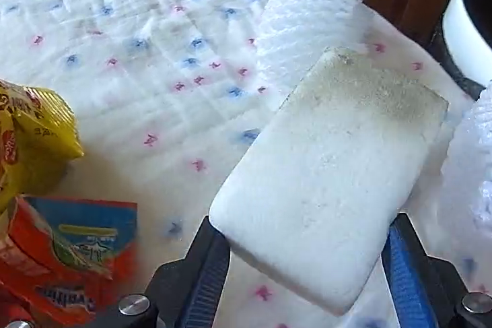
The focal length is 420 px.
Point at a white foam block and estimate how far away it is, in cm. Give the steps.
Location: (313, 198)
Edges: (261, 132), (398, 210)
Size in the image = √((398 − 261)² + (210 − 132)²) = 158 px
Actual size ≈ 4.7 cm
Depth = focal length × actual size ÷ size in the image = 420 × 4.7 ÷ 158 = 12.5 cm
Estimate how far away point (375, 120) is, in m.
0.130
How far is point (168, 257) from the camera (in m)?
0.166
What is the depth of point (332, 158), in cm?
12.2
